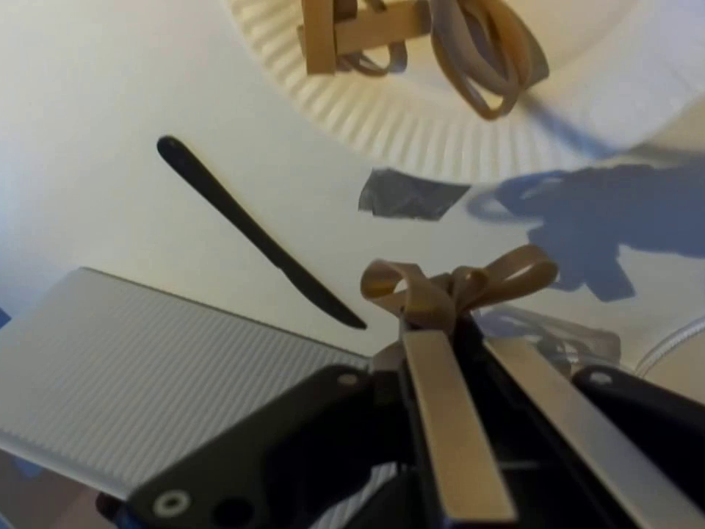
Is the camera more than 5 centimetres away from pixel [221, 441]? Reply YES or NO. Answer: YES
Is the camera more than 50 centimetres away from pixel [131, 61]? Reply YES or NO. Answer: NO
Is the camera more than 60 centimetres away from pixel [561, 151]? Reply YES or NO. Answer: NO
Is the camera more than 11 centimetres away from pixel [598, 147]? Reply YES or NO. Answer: YES
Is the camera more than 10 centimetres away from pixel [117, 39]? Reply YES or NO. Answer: YES
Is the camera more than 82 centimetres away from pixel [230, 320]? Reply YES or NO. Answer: NO
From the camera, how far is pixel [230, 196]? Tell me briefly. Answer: From the viewpoint of this photo, pixel [230, 196] is 35.0 centimetres away.
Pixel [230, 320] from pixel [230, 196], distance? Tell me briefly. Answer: Measured point to point, pixel [230, 320] and pixel [230, 196] are 12.0 centimetres apart.
